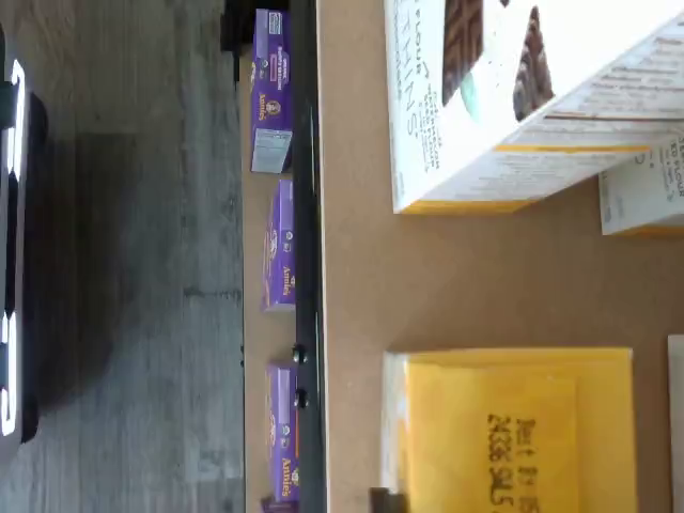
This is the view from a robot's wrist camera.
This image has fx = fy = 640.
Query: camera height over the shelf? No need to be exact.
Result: 25 centimetres
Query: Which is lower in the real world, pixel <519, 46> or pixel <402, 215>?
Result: Pixel <402, 215>
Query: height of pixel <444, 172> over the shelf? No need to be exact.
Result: 6 centimetres
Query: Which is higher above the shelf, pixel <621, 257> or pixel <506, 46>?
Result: Pixel <506, 46>
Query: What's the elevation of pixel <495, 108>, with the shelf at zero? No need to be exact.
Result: 10 centimetres
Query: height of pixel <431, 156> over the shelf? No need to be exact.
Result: 5 centimetres
